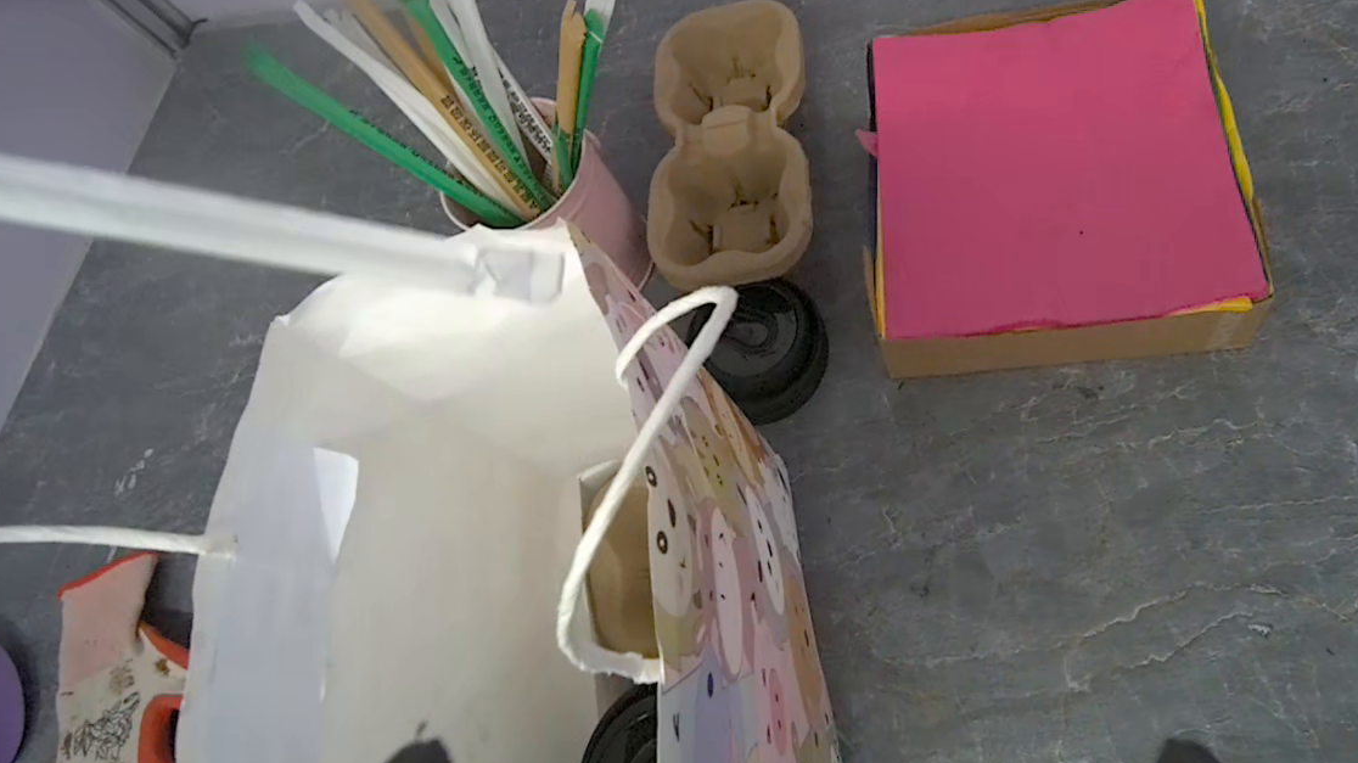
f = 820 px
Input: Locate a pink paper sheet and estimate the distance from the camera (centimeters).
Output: x=1060, y=175, 48.6 cm
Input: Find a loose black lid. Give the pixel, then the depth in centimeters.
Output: x=758, y=344, 50.3 cm
